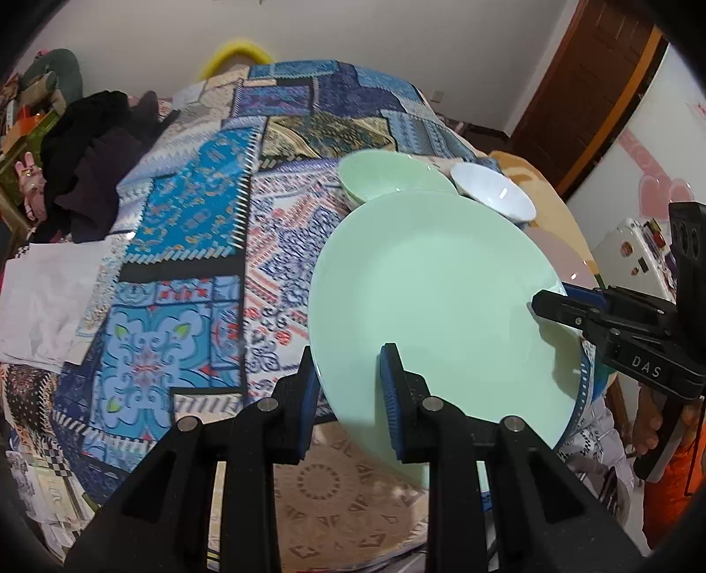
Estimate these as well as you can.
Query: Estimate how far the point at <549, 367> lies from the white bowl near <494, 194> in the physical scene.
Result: 0.329 m
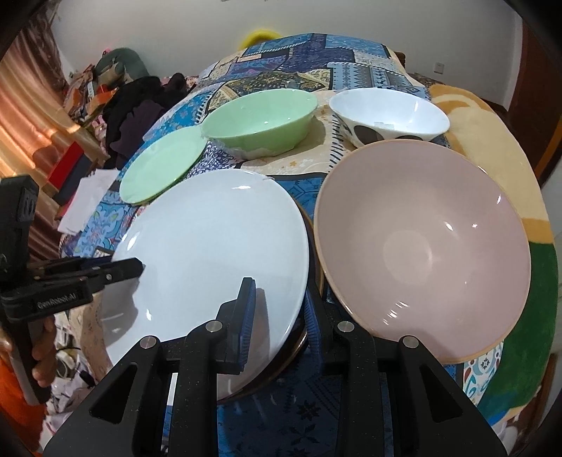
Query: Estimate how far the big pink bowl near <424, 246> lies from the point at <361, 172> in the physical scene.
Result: 0.074 m
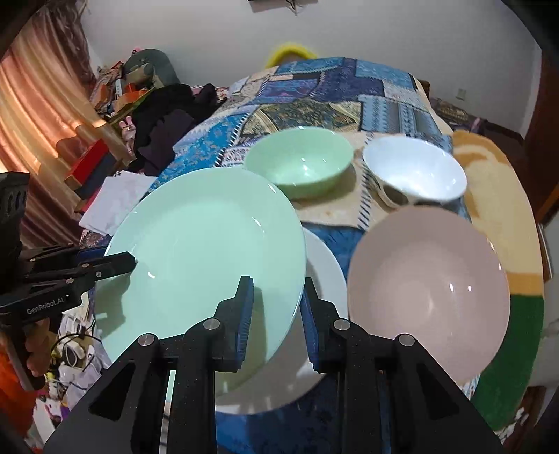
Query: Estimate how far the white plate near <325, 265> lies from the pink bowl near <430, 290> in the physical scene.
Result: 0.109 m
